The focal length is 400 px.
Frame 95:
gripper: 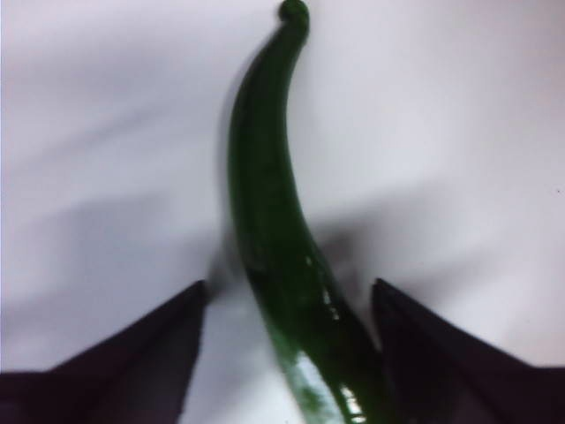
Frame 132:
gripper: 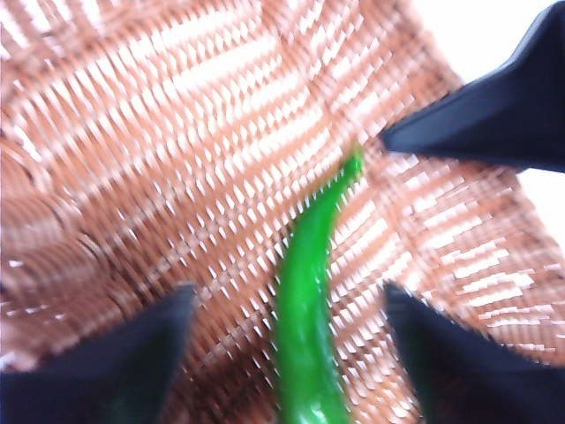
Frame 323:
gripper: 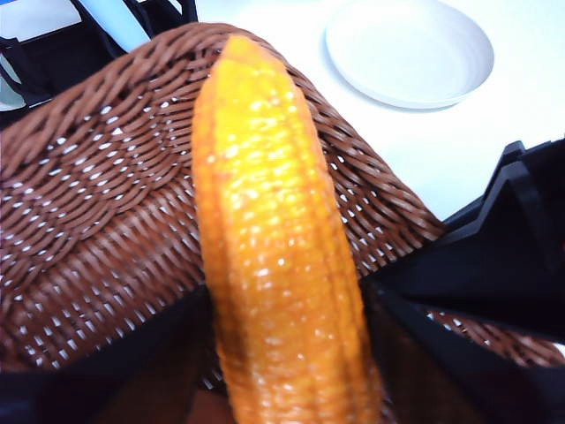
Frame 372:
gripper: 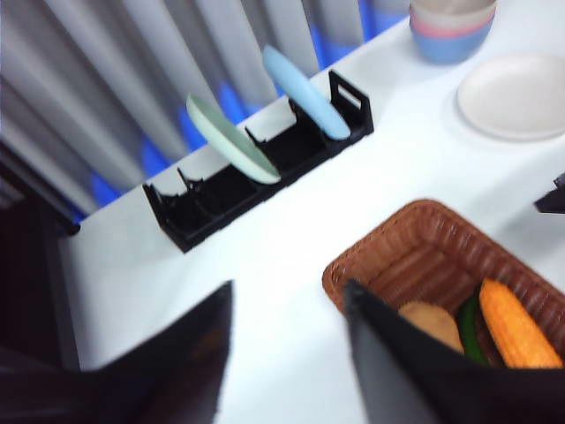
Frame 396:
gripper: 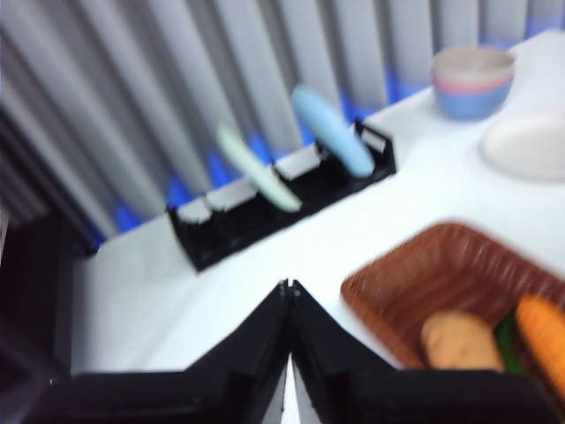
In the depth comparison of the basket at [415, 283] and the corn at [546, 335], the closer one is the corn.
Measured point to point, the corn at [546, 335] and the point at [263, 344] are 401 mm apart.
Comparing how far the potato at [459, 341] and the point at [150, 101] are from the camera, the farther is the point at [150, 101].
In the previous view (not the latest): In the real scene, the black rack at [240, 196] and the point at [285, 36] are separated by 355 mm, point to point.
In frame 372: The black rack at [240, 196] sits 709 mm from the camera.
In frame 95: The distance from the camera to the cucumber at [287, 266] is 119 mm.
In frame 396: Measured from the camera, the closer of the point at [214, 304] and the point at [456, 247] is the point at [456, 247].
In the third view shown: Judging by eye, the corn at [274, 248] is 129 mm from the camera.
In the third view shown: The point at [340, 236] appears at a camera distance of 139 mm.
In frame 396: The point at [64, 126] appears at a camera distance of 715 mm.
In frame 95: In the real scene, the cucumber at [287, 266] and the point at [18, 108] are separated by 110 mm, point to point.
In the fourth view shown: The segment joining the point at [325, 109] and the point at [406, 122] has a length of 206 mm.
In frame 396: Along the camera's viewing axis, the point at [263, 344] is 88 mm out.
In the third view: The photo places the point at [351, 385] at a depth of 133 mm.
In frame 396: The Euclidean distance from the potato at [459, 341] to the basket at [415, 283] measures 137 mm.
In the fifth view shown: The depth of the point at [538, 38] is 1040 mm.
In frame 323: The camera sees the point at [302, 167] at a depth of 134 mm.
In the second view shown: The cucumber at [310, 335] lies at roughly 150 mm from the camera.
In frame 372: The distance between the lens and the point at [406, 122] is 733 mm.
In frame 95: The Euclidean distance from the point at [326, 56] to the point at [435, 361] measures 116 mm.
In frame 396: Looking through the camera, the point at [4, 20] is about 602 mm away.
